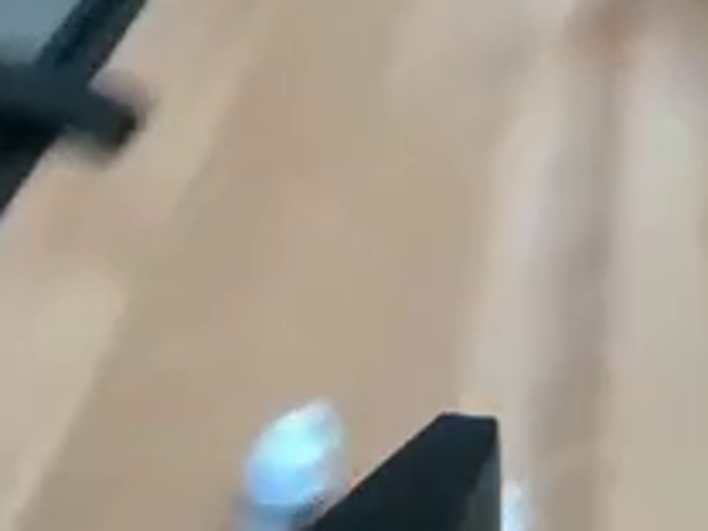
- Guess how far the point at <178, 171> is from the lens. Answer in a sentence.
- The distance from the camera to the point at <178, 171> is 36 cm.
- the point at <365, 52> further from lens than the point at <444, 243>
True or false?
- true
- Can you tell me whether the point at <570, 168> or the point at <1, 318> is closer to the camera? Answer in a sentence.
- Weighing the point at <570, 168> against the point at <1, 318> for camera distance, the nearer is the point at <1, 318>.
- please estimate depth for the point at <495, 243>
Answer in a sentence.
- The estimated depth of the point at <495, 243> from the camera is 36 cm.
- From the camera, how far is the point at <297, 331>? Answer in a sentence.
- The range from the camera to the point at <297, 331> is 32 cm.
